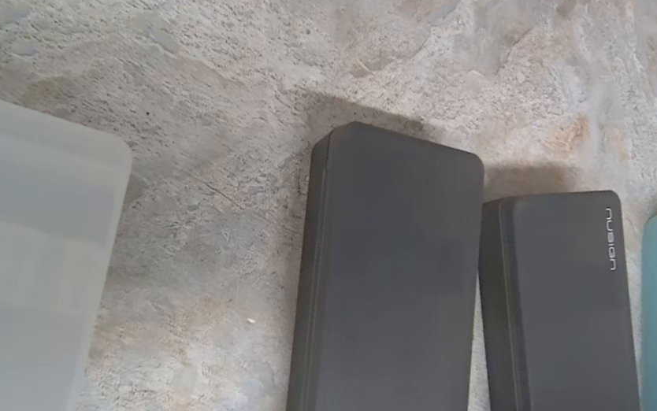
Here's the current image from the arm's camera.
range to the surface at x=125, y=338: 18 cm
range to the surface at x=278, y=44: 21 cm
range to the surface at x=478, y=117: 25 cm
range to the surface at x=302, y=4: 21 cm
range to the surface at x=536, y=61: 26 cm
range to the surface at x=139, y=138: 18 cm
